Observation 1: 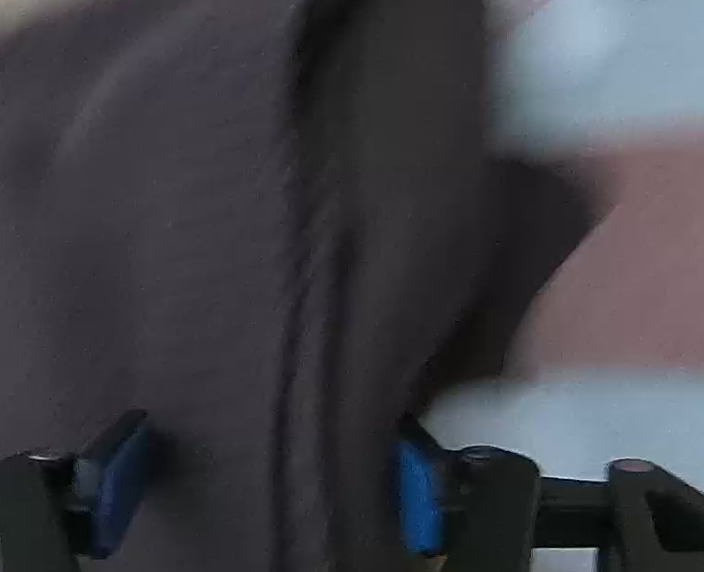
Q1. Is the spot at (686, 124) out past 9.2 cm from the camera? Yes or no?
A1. yes

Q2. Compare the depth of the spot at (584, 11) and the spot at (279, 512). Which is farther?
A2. the spot at (584, 11)

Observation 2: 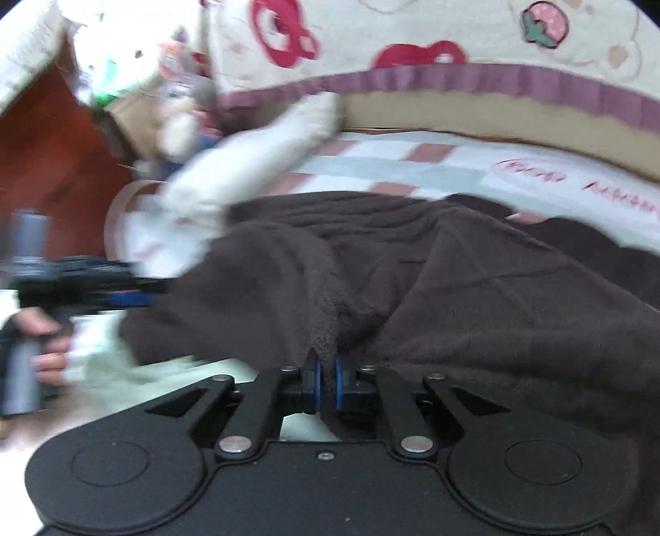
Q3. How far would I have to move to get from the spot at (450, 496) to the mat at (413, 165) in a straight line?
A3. 43.6 cm

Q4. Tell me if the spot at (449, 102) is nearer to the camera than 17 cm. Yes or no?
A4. no

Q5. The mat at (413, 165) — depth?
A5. 40.9 cm

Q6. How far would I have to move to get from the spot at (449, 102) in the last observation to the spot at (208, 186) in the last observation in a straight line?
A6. 43.6 cm

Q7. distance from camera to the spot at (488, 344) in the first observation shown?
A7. 16.6 cm

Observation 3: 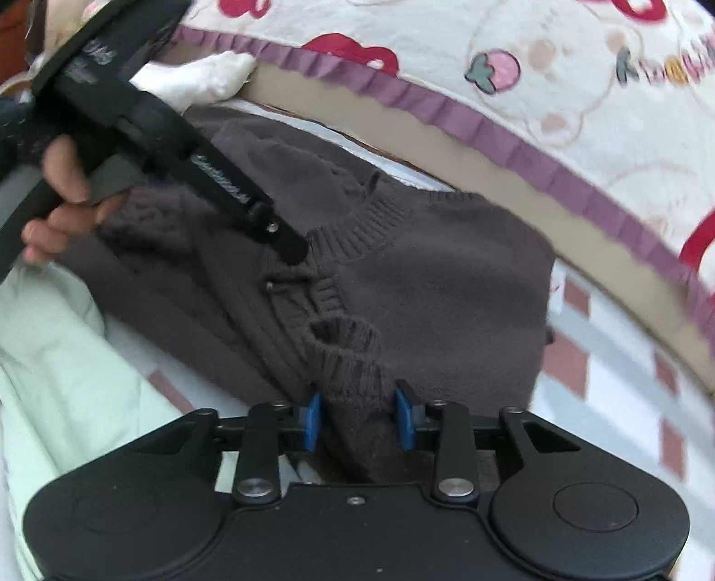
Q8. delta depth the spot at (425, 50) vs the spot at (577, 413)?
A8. 14.4 cm

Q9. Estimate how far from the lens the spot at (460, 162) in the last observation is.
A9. 44.8 cm

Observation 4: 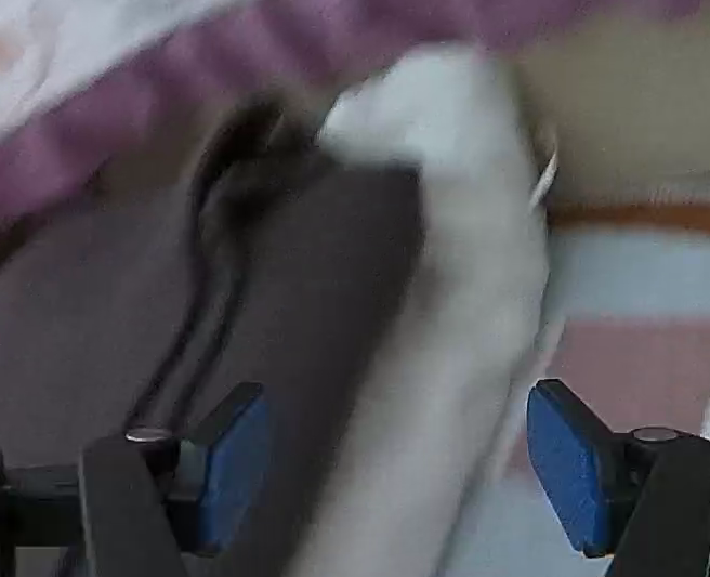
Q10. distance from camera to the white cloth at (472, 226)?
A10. 24.0 cm

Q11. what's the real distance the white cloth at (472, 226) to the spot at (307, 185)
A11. 5.3 cm

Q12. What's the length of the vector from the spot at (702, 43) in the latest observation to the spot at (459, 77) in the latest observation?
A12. 7.7 cm

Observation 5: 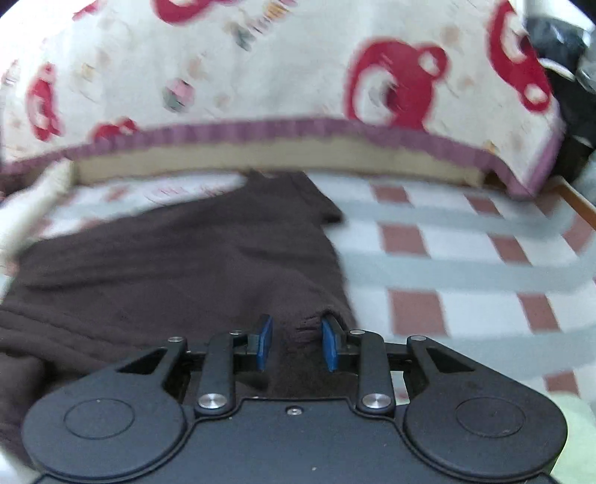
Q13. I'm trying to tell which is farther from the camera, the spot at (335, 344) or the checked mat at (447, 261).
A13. the checked mat at (447, 261)

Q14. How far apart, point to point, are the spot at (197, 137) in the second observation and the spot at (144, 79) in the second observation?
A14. 36.8 cm

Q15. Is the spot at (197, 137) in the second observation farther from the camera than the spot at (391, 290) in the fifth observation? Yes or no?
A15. yes

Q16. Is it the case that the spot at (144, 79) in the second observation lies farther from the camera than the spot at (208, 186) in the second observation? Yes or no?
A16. yes

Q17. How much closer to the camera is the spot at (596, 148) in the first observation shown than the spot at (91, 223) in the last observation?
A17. 30.2 cm

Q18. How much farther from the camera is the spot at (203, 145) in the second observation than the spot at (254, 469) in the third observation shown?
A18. 62.9 cm

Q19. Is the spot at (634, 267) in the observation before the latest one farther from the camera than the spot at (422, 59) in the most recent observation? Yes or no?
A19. no

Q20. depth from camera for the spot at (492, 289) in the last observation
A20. 31.1 cm

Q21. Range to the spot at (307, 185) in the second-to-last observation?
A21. 22.2 cm

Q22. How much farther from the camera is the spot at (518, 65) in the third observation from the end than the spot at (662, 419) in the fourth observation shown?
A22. 10.9 cm

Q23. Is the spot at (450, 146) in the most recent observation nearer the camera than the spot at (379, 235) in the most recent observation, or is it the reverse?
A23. the spot at (379, 235) in the most recent observation

